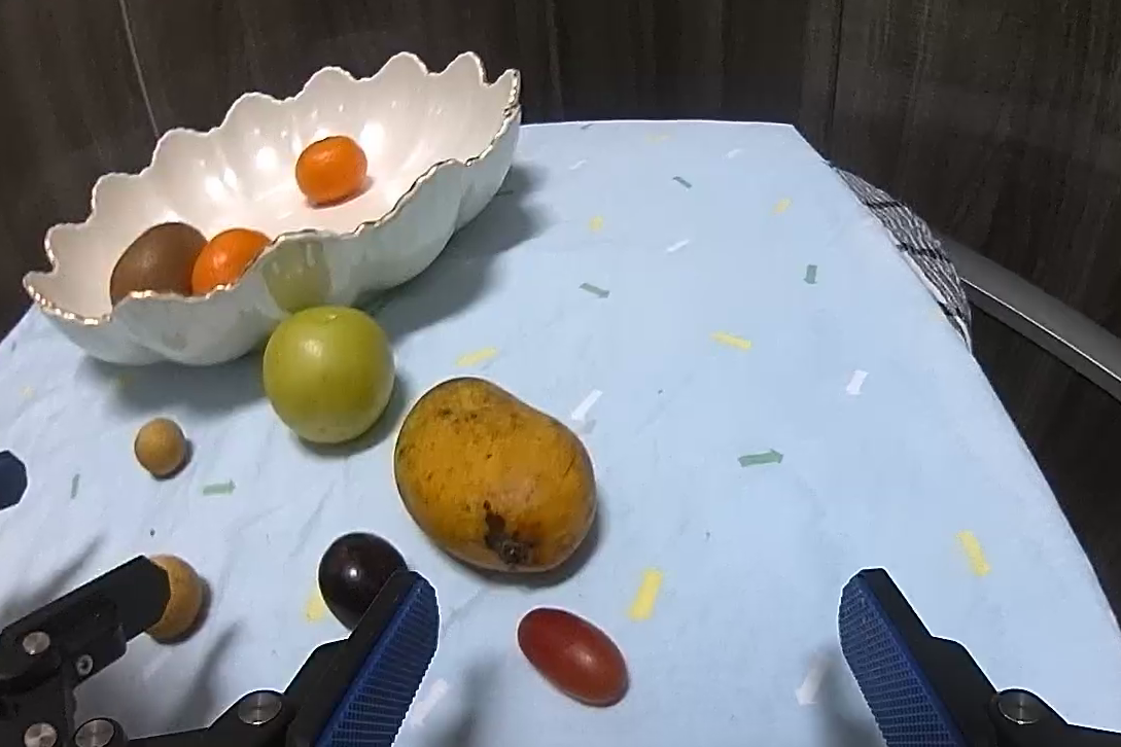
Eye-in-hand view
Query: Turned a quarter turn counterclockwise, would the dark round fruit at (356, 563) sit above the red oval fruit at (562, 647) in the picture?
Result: No.
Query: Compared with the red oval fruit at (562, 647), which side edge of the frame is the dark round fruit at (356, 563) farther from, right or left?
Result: Right.
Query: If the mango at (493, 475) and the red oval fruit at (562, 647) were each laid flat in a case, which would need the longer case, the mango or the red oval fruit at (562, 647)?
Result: The mango.
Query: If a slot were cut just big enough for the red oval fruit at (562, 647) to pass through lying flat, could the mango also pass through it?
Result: No.
